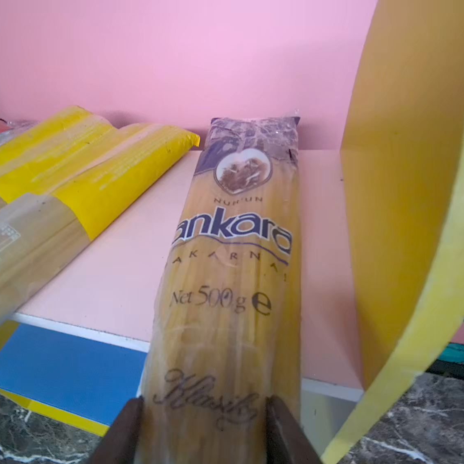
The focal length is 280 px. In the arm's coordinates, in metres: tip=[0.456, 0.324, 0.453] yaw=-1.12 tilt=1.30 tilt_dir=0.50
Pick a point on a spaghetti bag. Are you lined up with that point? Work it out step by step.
Spaghetti bag: at (224, 348)
Where the gripper would land if it went straight down: (198, 411)
Offset right in the image ≈ 0.012 m
Offset up in the image ≈ 0.011 m
Image right, in the arm's axes = (cos(yaw), sin(yaw)) = (cos(-1.12), sin(-1.12)) = (0.436, -0.900)
Image up, in the arm's axes = (-sin(yaw), cos(yaw)) = (0.900, 0.436)
Move = offset right * image right + offset up * image up = 0.012 * (0.436, -0.900) + 0.011 * (0.900, 0.436) = (0.015, -0.006) m
New position = tip + move = (0.456, 0.324) + (0.015, -0.006) = (0.471, 0.318) m
Length of the move = sqrt(0.015^2 + (-0.006)^2) = 0.016 m
Lined up (within 0.02 m)? 0.016 < 0.02, so yes
